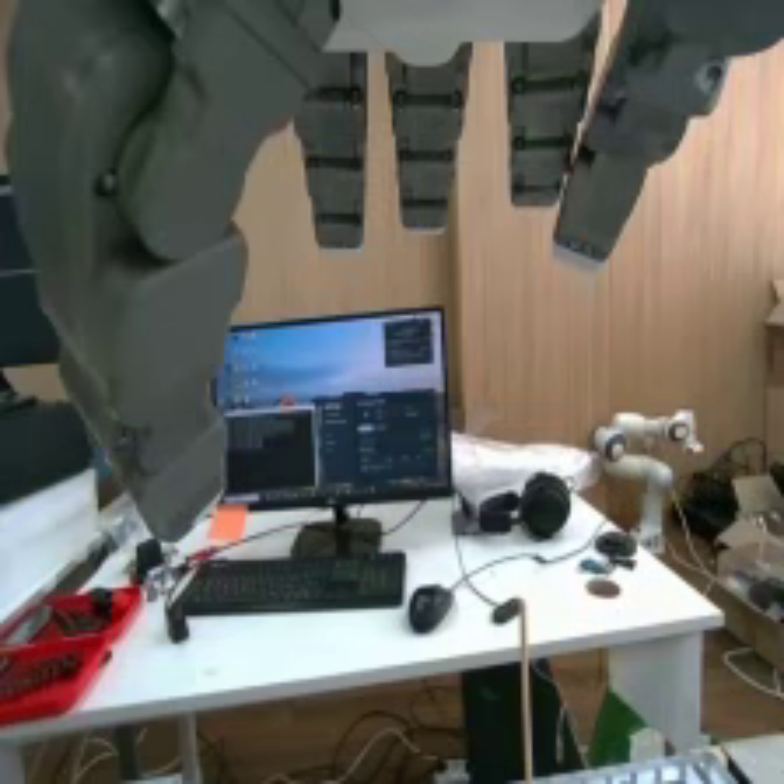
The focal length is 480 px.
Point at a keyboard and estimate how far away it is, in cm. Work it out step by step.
Pixel: (358, 582)
Edge pixels: (186, 589), (403, 580)
Span in pixels = √((403 - 186)² + (589 - 580)²) = 217 px
Actual span ≈ 43.6 cm
Distance = focal length · actual span / span in pixels = 480 · 43.6 / 217 = 96.4 cm
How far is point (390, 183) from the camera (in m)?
2.67
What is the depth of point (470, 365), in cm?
262.6
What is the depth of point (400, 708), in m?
1.83
